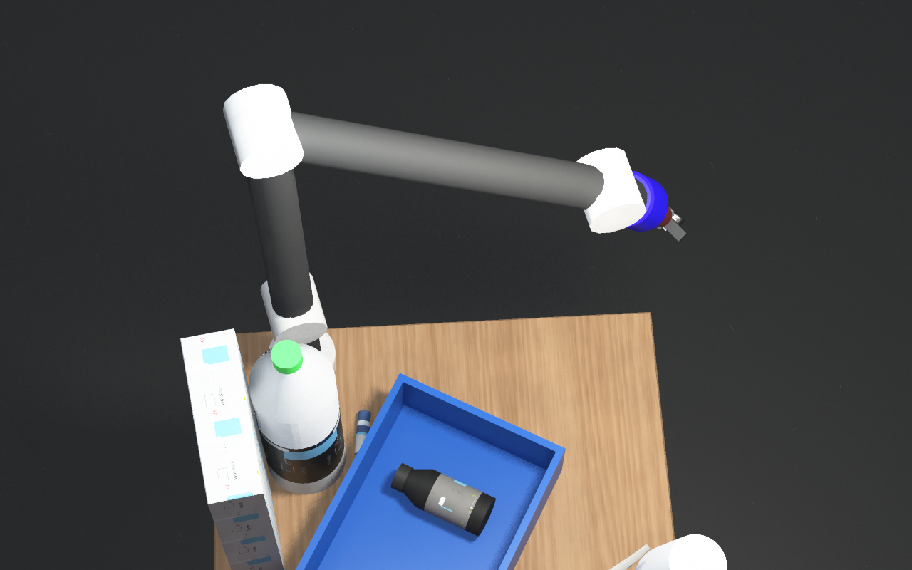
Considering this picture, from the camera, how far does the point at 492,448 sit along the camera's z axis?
7.336 feet

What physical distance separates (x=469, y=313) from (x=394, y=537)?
83.9 centimetres

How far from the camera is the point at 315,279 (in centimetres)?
301.6

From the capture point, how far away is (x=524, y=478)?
2.222 meters

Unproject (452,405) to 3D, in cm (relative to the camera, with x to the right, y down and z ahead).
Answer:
(-0.4, 13.1, 218.2)

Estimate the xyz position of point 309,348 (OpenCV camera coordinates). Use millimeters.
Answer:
(-148, 64, 2019)

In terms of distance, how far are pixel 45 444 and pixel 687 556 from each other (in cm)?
130.2

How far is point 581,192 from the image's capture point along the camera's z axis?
1903 mm

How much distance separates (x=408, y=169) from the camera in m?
1.816

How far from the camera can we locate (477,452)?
223.4cm

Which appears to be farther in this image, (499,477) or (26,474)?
(26,474)

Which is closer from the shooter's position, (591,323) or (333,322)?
(591,323)

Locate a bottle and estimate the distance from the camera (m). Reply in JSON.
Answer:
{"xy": [444, 497], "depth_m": 2.166}

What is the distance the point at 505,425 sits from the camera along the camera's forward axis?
2.171 metres

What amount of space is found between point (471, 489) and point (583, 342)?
0.765 ft

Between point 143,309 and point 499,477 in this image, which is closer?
point 499,477

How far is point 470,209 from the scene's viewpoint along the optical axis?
3.064m

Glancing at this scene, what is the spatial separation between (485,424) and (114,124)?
1163mm
